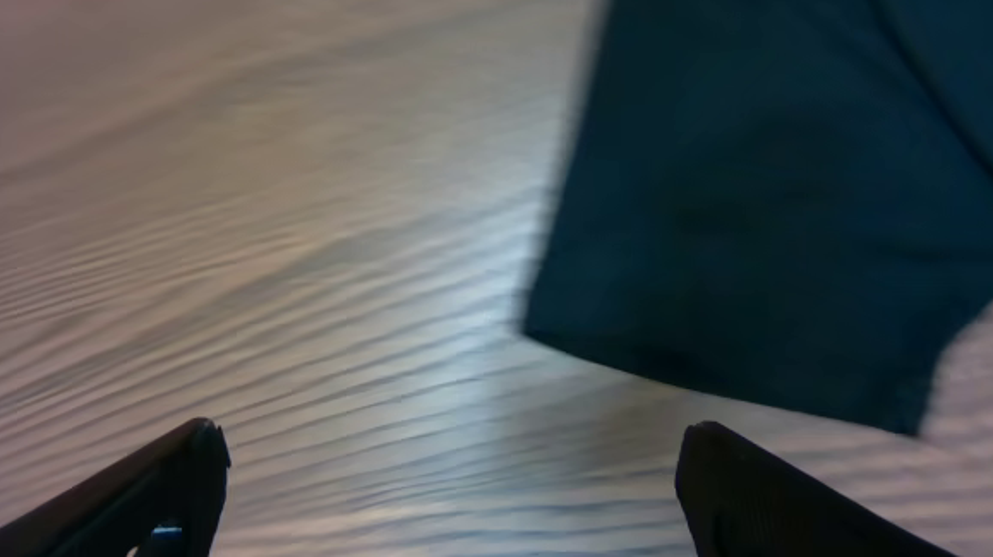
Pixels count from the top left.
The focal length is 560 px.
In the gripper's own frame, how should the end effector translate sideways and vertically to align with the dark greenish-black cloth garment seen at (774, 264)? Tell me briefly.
Go 4.8 in to the right and 0.9 in down.
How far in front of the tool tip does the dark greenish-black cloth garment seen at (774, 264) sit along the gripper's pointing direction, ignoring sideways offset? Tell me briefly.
4.6 in in the pointing direction.
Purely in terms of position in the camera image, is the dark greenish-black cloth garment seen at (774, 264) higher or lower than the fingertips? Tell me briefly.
In the camera image, the dark greenish-black cloth garment seen at (774, 264) appears higher than the fingertips.
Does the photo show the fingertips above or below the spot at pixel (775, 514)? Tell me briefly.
In the photo, the fingertips are above the spot at pixel (775, 514).
